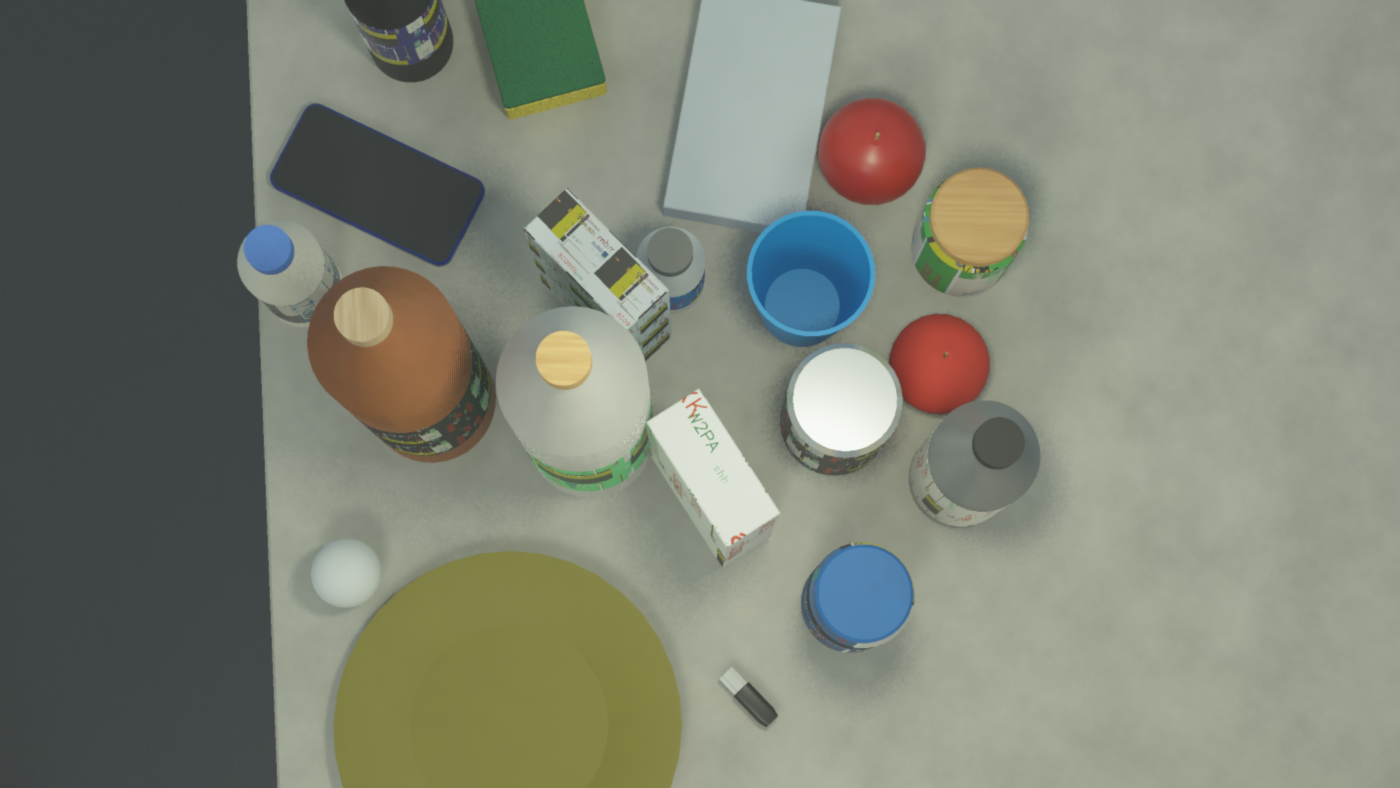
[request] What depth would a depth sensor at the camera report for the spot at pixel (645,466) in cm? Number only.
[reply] 143
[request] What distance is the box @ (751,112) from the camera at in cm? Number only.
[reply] 144
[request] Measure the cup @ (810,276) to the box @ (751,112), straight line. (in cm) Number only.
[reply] 12
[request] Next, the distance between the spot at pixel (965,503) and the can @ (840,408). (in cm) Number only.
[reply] 10
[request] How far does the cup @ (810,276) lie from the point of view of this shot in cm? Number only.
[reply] 145
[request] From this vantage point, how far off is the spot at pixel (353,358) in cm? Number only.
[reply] 116
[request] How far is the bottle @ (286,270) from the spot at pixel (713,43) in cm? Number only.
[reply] 34
